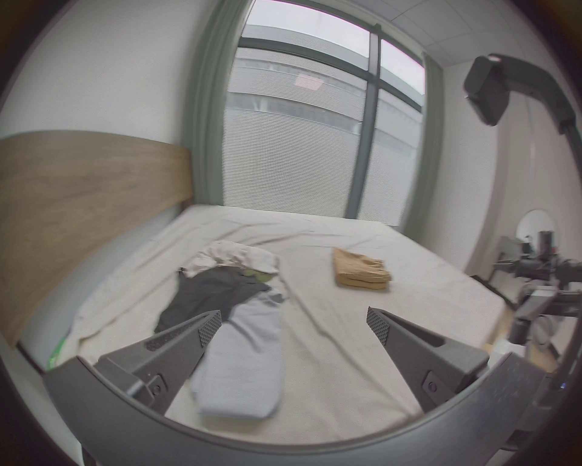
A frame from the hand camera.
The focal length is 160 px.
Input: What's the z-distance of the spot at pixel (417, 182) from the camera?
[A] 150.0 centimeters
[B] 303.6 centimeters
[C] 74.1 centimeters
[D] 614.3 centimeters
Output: A
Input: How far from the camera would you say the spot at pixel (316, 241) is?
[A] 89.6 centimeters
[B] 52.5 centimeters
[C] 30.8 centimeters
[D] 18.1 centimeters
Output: A
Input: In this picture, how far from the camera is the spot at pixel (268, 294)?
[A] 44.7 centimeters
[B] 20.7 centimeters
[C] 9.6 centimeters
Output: A
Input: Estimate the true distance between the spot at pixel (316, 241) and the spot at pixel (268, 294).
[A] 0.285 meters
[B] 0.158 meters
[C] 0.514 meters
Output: C
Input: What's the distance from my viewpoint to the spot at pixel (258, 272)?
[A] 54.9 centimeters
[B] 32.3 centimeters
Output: A
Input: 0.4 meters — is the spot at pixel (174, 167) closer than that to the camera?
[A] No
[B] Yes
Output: A
